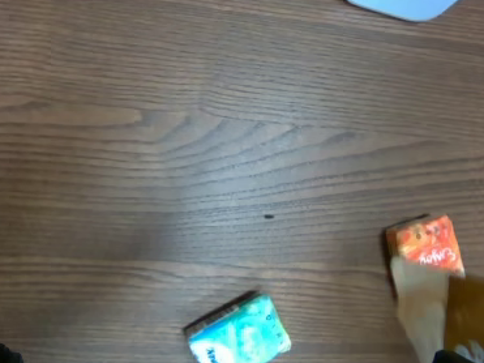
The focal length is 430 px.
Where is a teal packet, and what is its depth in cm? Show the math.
Pixel: (239, 337)
Edges: (199, 361), (276, 316)
Apparent size = √((276 − 199)² + (361 − 316)²) = 89 px
Actual size ≈ 7.2 cm
Depth = focal length × actual size ÷ apparent size = 430 × 7.2 ÷ 89 = 34.8 cm
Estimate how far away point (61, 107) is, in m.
0.33
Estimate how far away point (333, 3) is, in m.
0.37
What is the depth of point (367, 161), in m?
0.38
